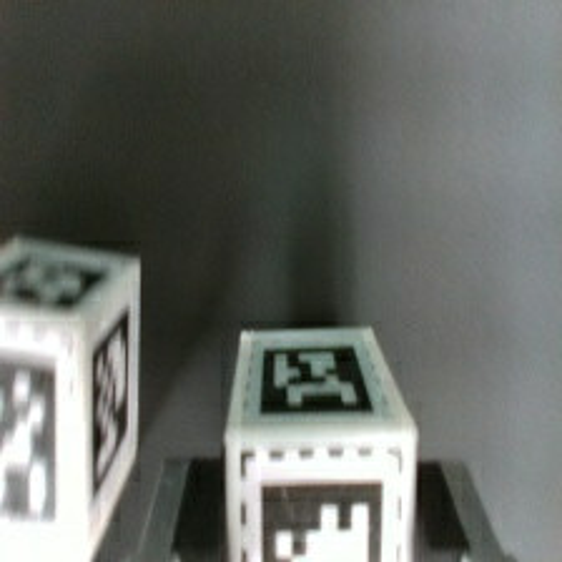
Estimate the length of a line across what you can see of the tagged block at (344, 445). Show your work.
Real size ≈ 3.1 cm
Edge pixels: (227, 445), (415, 445)
Size in pixels = 415 - 227 = 188 px
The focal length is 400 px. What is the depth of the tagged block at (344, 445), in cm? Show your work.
Depth = focal length · real size / size in pixels = 400 · 3.1 / 188 = 6.6 cm
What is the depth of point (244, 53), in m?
0.099
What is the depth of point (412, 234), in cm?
10.7
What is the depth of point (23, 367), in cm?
7.6
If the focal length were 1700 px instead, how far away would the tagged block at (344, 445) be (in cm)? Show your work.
Depth = focal length · real size / size in pixels = 1700 · 3.1 / 188 = 28.0 cm
